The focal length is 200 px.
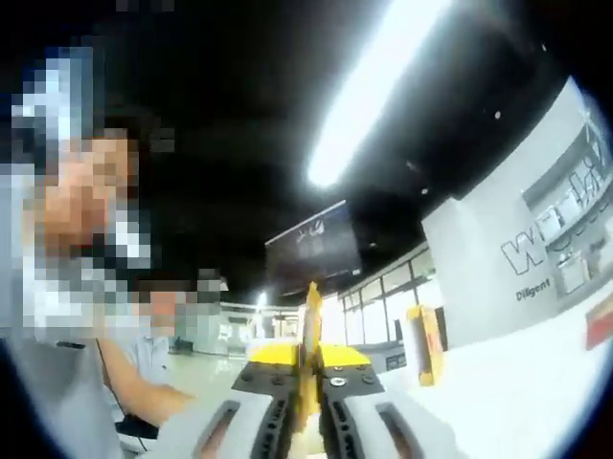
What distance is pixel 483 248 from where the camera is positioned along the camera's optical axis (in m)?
1.98

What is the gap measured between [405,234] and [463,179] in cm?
144.6

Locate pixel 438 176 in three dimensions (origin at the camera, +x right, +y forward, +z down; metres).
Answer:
(1.814, 2.299, -1.012)

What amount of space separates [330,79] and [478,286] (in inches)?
117.64

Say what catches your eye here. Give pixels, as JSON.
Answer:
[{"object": "pouch", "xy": [311, 331]}]

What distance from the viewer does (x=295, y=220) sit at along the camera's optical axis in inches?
112.42

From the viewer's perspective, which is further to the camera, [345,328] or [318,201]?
[345,328]

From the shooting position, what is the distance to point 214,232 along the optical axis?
2.89m

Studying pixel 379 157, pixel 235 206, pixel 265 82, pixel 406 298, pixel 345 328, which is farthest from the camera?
pixel 345 328

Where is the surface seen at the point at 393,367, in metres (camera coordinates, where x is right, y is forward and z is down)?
(0.940, 1.841, 1.352)

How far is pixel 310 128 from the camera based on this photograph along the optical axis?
5.871 ft

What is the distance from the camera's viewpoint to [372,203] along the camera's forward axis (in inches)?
107.81

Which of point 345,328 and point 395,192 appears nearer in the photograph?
point 395,192

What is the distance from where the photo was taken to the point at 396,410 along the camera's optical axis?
4.5cm

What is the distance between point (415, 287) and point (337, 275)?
3.31 m

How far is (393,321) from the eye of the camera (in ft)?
12.33

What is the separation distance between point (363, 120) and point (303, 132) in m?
0.65

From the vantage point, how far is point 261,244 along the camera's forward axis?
125.92 inches
